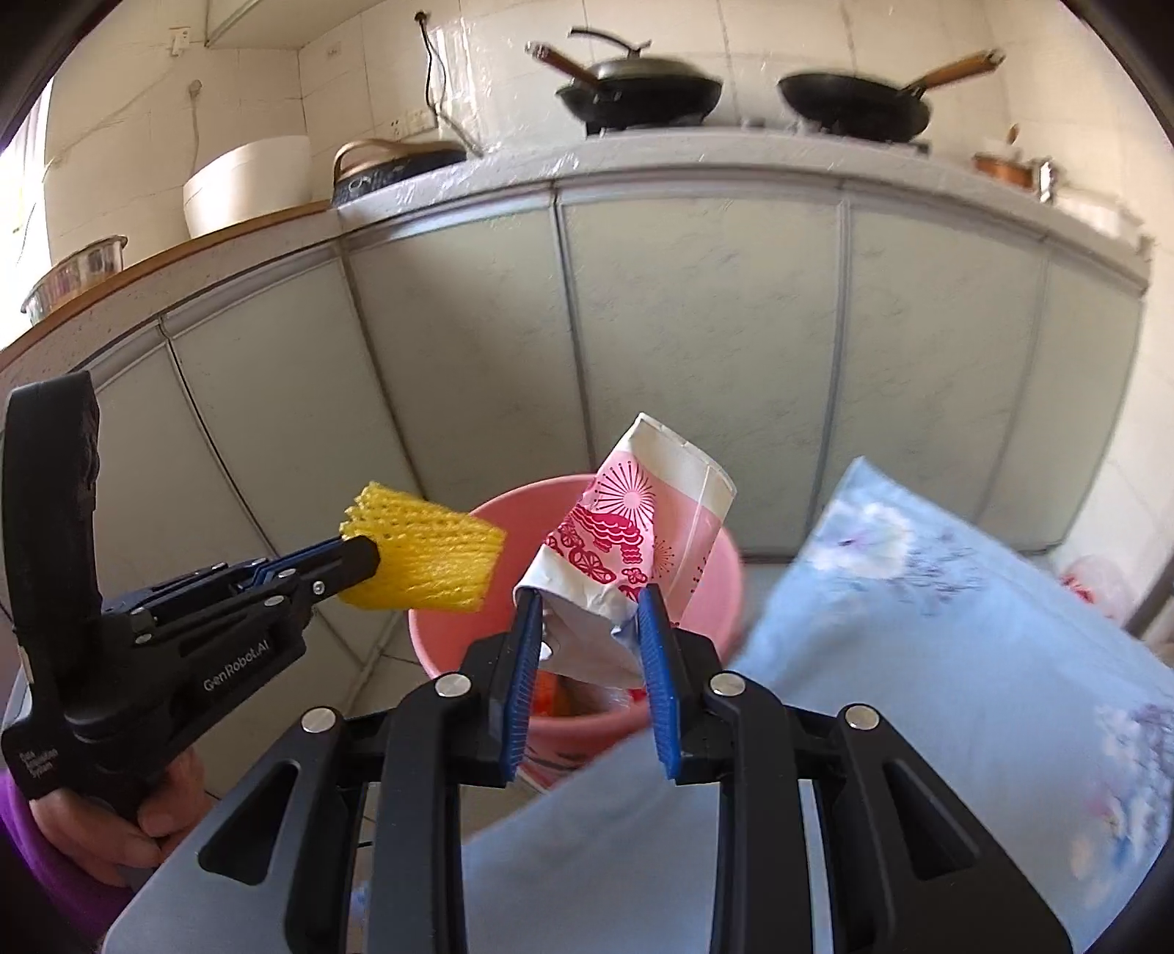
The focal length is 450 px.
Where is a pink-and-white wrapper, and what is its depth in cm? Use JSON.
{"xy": [654, 508], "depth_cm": 15.1}
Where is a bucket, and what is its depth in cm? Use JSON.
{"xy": [560, 746], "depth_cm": 22.8}
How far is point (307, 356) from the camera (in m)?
0.579
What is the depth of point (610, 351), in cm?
65.9
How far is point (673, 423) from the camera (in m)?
0.713
